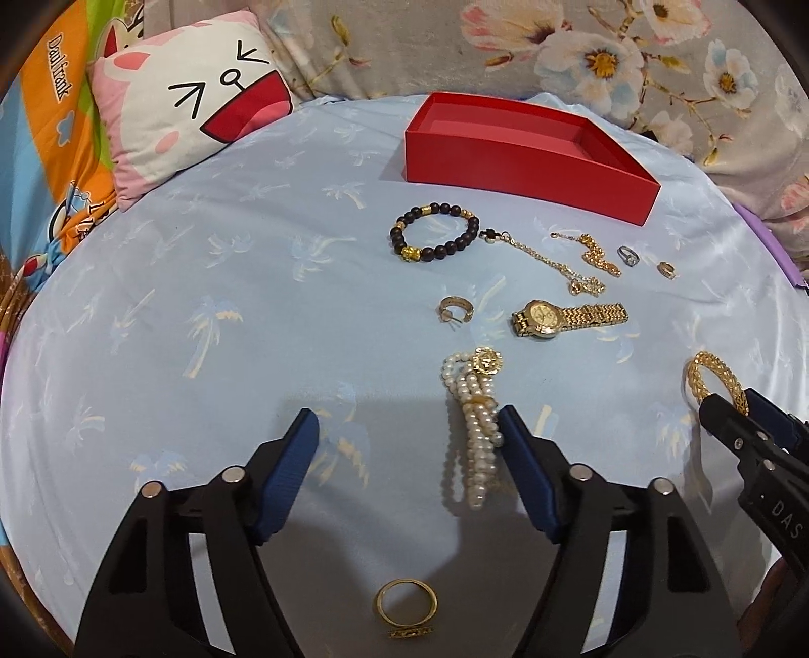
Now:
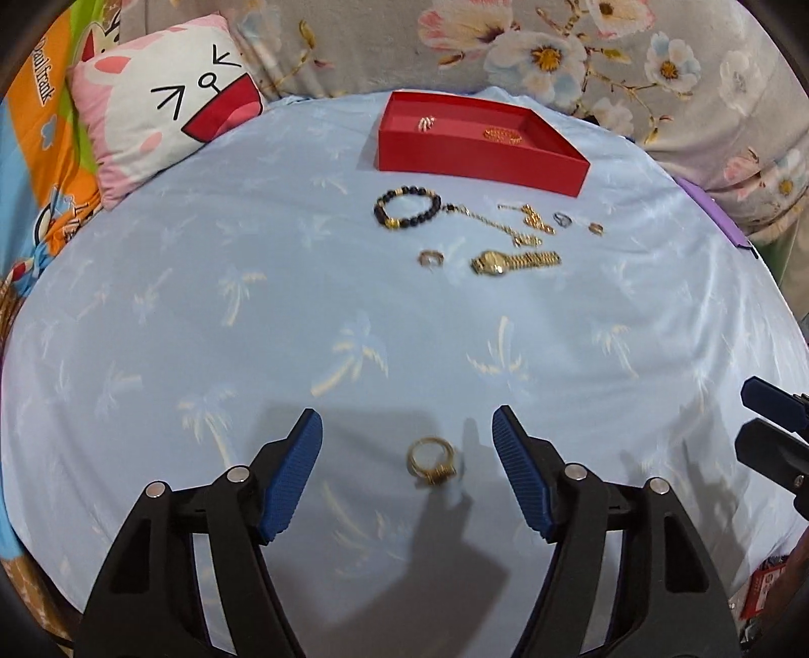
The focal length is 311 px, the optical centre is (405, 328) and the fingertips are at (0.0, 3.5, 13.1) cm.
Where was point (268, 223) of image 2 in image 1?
[260, 243]
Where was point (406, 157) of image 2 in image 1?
[440, 165]
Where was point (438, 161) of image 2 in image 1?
[478, 172]
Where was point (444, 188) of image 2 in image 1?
[485, 209]
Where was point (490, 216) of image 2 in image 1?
[541, 249]
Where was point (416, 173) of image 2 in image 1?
[452, 187]
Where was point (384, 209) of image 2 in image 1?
[403, 233]
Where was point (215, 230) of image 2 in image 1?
[206, 246]
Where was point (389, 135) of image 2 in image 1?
[419, 137]
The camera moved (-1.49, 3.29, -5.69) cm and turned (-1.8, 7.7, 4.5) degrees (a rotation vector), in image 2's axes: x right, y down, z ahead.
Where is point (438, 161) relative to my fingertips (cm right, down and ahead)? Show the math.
In image 1: (478, 172)
Lens distortion: too large to triangulate
Depth by eye ≈ 29.4 cm
Right of the camera ≈ 3.5 cm
Down from the camera ≈ -17.7 cm
From the fingertips = (right, down, depth) - fingertips = (3.5, -17.7, 29.4) - (0.0, 3.5, 13.1) = (3.5, -21.2, 16.3) cm
Is that point where the fingertips would close? no
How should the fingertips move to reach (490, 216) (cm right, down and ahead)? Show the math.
In image 1: (541, 249)
Lens distortion: too large to triangulate
Depth by eye ≈ 26.1 cm
Right of the camera ≈ 7.7 cm
Down from the camera ≈ -10.1 cm
From the fingertips = (right, down, depth) - fingertips = (7.7, -10.1, 26.1) - (0.0, 3.5, 13.1) = (7.7, -13.6, 13.0) cm
Is that point where the fingertips would close? no
